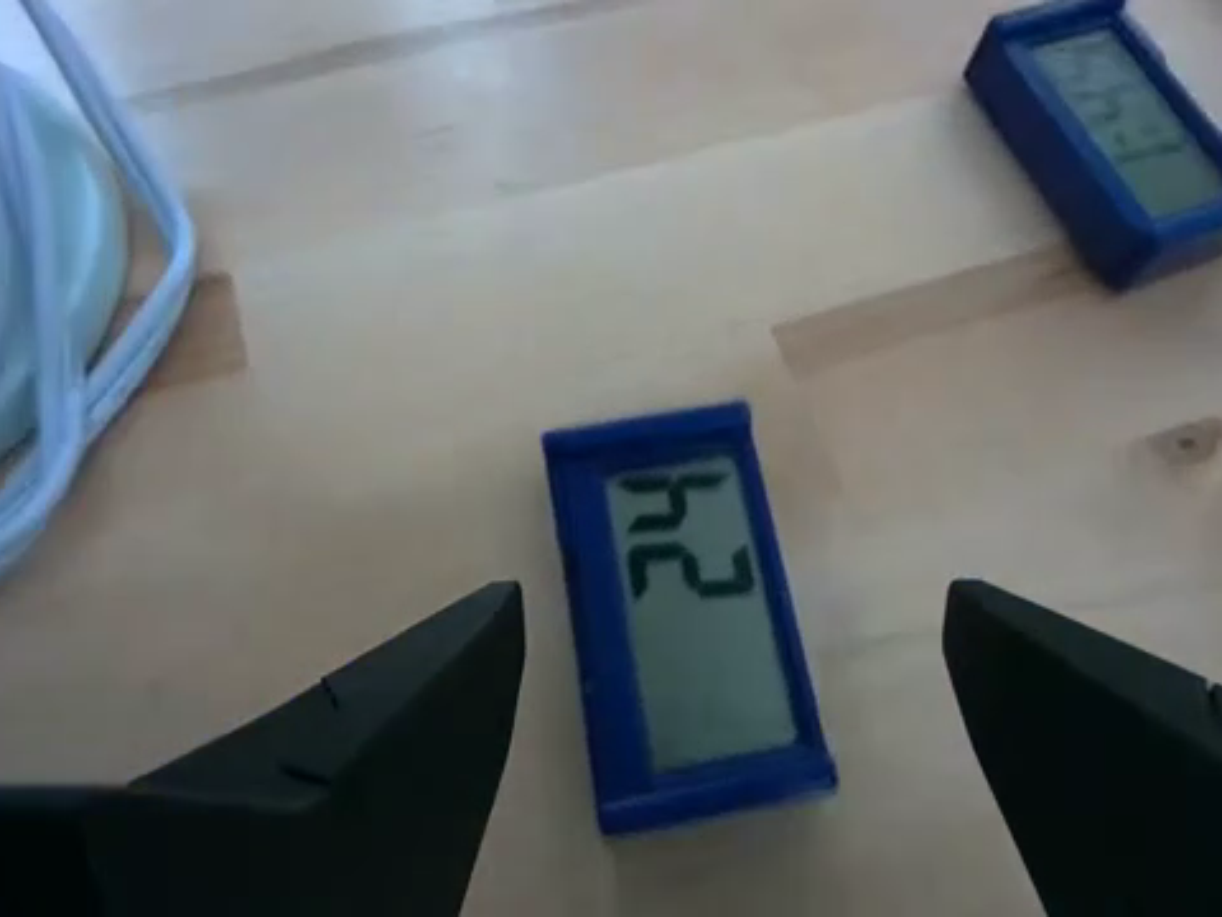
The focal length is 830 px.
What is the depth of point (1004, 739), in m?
0.091
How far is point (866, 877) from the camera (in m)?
0.124
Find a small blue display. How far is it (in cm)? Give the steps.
Location: (1151, 187)
Endpoints: (1047, 197), (1176, 81)
Size in the image = sqrt((1176 - 1047)^2 + (197 - 81)^2) = 173 px
True size ≈ 3.5 cm
Distance = focal length * true size / size in the image = 830 * 3.5 / 173 = 16.8 cm
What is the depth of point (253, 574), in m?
0.136
